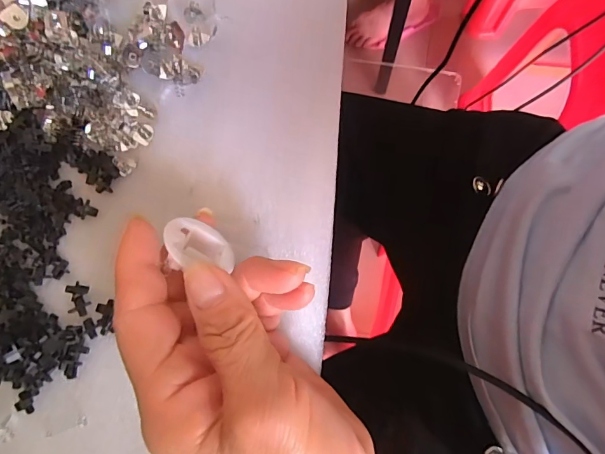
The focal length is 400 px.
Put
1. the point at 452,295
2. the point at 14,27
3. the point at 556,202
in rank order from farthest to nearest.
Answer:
the point at 452,295, the point at 556,202, the point at 14,27

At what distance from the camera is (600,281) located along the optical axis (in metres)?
0.224

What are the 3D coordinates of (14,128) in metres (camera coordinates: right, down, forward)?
(-0.162, -0.056, 0.221)

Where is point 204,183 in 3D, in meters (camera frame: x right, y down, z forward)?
(-0.053, -0.024, 0.217)

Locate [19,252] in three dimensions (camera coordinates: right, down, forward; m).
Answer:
(-0.151, 0.013, 0.208)

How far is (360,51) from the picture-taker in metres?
1.108

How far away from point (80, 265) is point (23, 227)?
3.8 cm

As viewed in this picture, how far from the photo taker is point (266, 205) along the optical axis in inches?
8.38

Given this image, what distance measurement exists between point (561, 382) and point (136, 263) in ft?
0.782

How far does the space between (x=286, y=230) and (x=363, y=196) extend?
0.292m

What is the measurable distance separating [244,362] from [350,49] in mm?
1113

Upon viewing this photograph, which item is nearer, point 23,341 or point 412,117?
point 23,341

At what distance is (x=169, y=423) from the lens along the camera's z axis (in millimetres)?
133

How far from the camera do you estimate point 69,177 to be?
0.220 metres

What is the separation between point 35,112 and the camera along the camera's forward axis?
22.3 cm

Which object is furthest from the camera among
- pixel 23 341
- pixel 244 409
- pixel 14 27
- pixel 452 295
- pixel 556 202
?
pixel 452 295

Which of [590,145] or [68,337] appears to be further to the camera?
[590,145]

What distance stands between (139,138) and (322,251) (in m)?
0.122

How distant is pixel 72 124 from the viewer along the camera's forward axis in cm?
22.2

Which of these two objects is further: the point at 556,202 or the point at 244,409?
the point at 556,202

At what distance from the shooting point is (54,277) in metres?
0.203

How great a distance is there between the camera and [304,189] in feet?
0.706

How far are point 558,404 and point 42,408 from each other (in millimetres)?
274
